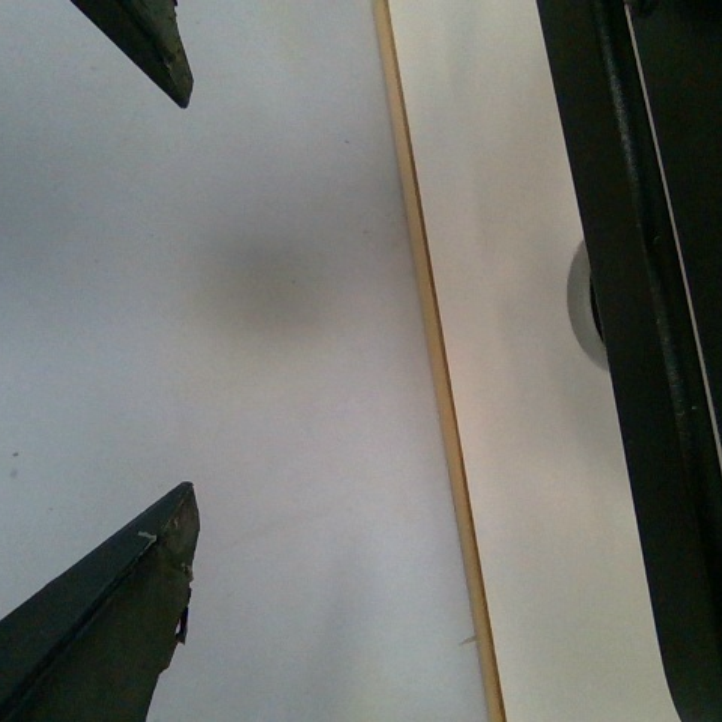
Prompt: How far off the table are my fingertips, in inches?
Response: 5.3

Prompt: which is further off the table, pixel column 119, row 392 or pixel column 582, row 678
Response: pixel column 582, row 678

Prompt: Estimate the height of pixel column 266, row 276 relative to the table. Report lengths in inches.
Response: 0.0

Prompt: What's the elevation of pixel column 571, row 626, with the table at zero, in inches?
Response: 2.8

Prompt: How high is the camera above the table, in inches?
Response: 9.1

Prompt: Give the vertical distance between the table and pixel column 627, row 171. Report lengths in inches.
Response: 6.5

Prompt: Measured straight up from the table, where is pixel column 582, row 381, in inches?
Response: 3.8

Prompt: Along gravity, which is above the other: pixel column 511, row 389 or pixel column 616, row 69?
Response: pixel column 616, row 69

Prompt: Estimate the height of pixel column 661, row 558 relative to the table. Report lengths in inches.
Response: 6.1

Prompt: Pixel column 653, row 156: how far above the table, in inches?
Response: 6.5

